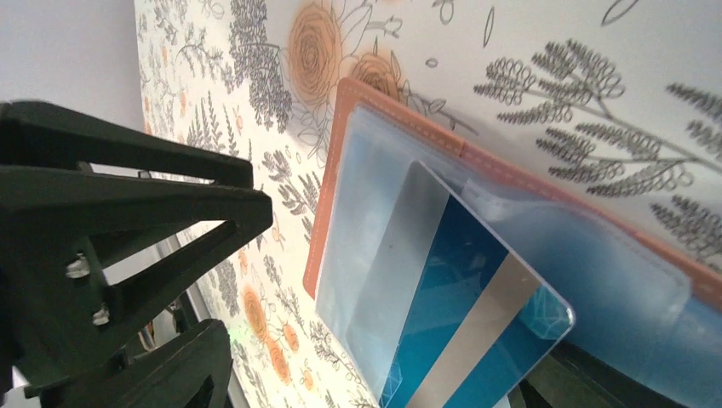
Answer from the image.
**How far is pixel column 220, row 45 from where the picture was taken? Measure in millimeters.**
226 millimeters

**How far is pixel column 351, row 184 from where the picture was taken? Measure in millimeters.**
130 millimeters

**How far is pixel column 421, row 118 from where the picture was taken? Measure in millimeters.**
111 millimeters

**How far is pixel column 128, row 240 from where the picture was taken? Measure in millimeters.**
145 millimeters

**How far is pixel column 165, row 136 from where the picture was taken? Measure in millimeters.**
390 millimeters

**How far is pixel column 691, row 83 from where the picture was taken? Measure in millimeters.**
63 millimeters

